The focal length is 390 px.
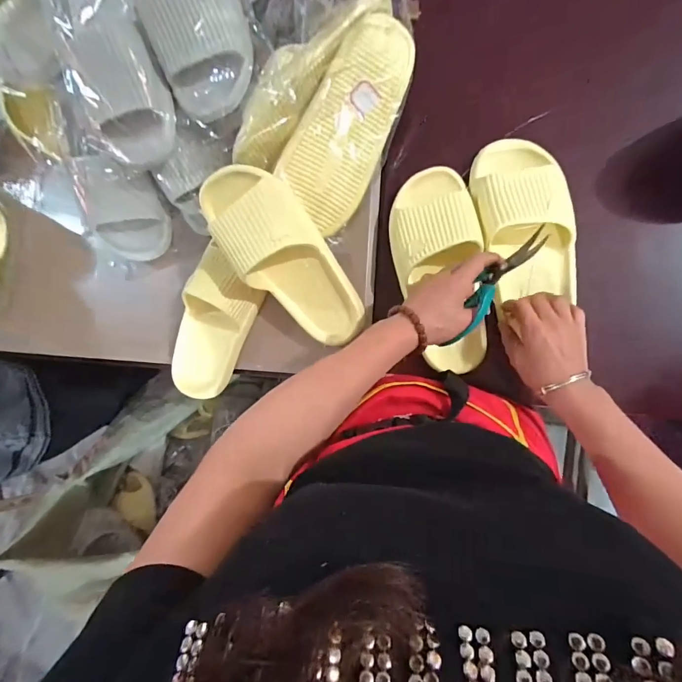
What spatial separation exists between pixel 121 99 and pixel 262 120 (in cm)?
15.6

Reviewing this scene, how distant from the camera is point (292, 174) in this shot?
47.1 cm

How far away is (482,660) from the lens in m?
0.136

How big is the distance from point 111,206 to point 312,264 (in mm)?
271

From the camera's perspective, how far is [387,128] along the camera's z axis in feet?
1.534

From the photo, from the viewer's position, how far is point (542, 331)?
40.5 centimetres

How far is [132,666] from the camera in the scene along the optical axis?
7.34 inches

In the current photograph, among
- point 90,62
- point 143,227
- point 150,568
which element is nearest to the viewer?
point 150,568

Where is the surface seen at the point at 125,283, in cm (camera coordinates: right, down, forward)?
(-31.9, -8.5, 58.4)

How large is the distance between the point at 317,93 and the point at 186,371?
0.381 meters

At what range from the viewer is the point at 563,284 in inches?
18.05

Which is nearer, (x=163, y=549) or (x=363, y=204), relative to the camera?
(x=163, y=549)

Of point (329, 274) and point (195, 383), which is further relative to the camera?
point (195, 383)

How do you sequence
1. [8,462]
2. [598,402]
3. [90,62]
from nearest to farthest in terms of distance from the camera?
[598,402], [90,62], [8,462]

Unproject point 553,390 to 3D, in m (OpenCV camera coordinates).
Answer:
(0.213, 0.050, 0.393)

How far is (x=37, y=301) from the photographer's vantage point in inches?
25.07

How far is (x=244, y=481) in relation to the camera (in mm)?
269

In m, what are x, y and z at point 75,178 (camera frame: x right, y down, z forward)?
(-0.334, -0.205, 0.496)

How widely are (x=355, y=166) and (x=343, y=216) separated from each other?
0.198 feet

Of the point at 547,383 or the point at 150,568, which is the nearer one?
the point at 150,568

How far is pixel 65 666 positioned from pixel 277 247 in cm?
35.6

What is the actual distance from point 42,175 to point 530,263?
702 mm

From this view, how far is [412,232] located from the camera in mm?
475
